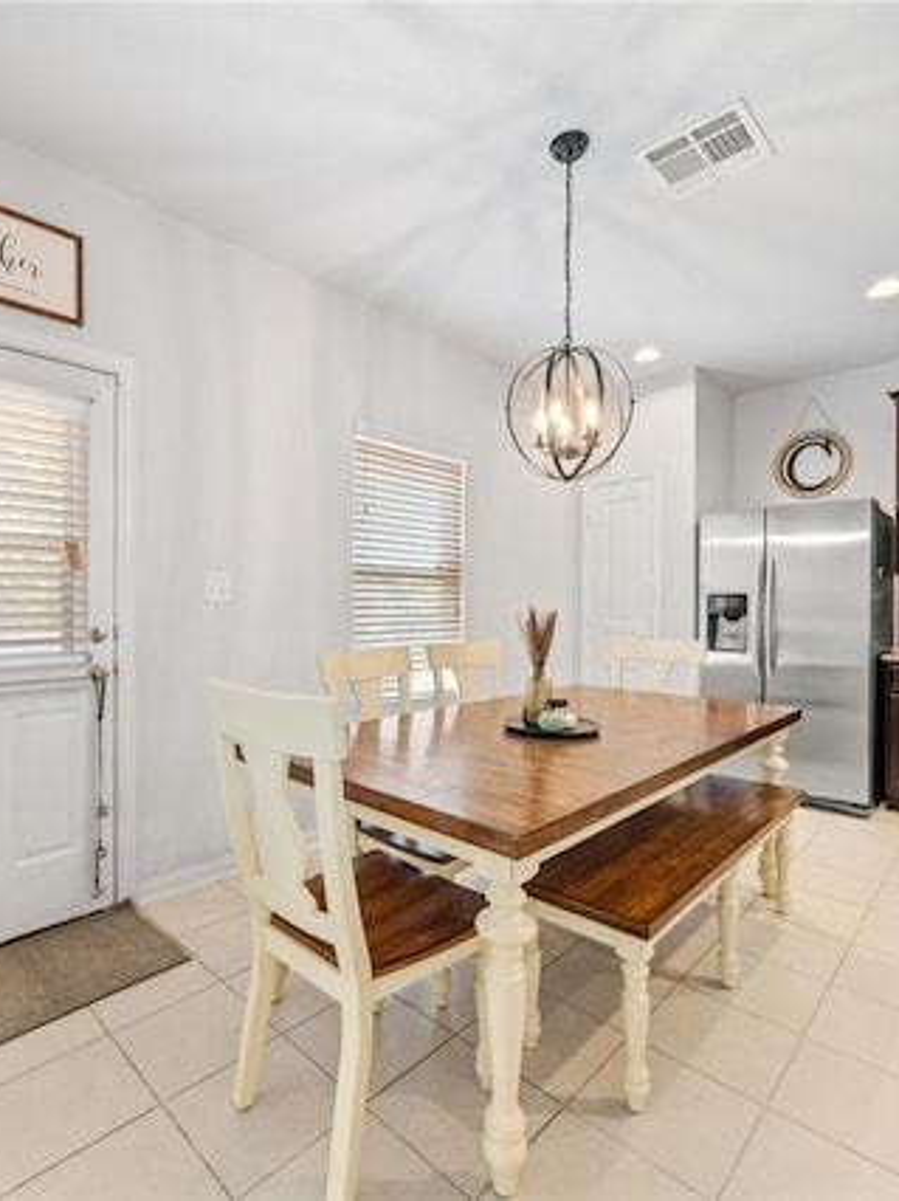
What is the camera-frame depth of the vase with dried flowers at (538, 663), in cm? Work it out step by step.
Edges: (540, 609), (529, 725)
Actual span across the line of sight ≈ 35.7 cm
Span in pixels = √((540 − 529)² + (725 − 609)²) = 117 px
Focal length ≈ 660 px
Depth = focal length × actual span ÷ span in pixels = 660 × 35.7 ÷ 117 = 201.4 cm
